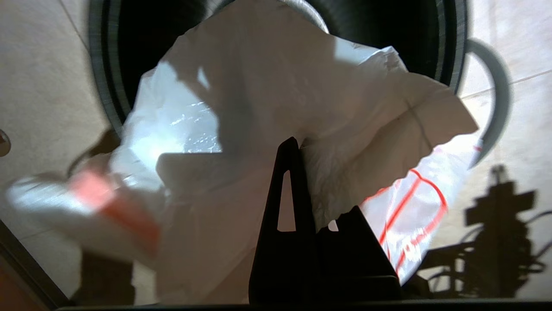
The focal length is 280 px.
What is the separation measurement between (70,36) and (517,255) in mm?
934

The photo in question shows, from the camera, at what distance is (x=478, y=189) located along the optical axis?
21.20 inches

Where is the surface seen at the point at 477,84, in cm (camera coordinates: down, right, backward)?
(-12.6, 34.2, -47.0)

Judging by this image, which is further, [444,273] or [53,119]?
[444,273]

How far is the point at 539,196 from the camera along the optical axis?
1.804 ft

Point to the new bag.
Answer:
(258,108)

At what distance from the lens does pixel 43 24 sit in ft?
1.36

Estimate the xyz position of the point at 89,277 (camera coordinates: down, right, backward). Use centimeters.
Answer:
(24.3, -38.2, -57.2)

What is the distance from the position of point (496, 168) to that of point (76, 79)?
751 millimetres

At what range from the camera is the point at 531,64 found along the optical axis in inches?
18.18

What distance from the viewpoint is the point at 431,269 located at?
598 mm

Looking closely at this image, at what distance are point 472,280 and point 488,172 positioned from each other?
25.8 cm

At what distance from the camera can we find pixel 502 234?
1.892ft

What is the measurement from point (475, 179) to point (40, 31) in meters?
0.78

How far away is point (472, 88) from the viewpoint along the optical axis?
0.47 meters

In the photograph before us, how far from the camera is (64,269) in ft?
1.84

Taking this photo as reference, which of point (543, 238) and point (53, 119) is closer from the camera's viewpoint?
point (53, 119)
